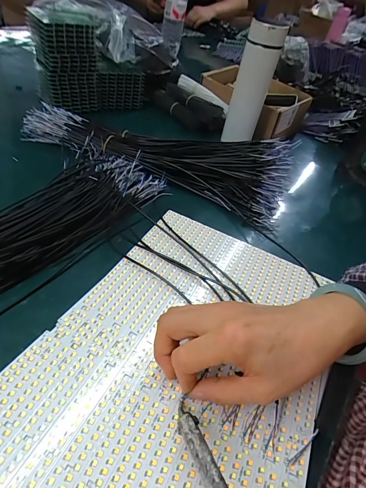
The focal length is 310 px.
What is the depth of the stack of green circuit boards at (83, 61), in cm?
64.5
